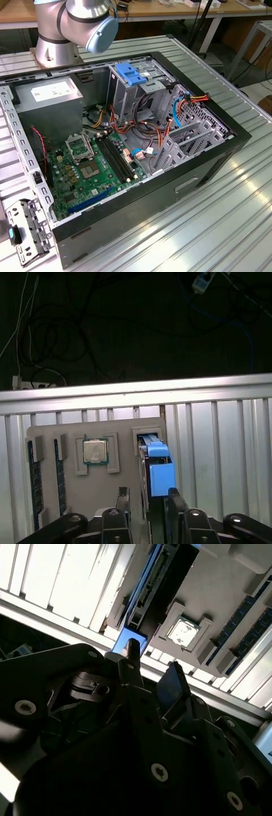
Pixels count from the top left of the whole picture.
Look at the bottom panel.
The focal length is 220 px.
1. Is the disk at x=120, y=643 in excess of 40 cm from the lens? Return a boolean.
False
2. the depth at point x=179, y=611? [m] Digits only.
0.301
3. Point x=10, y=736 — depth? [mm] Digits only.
64
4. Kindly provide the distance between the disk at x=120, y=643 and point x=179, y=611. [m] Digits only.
0.158
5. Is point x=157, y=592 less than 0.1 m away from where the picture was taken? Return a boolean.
False
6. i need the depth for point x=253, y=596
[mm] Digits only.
277
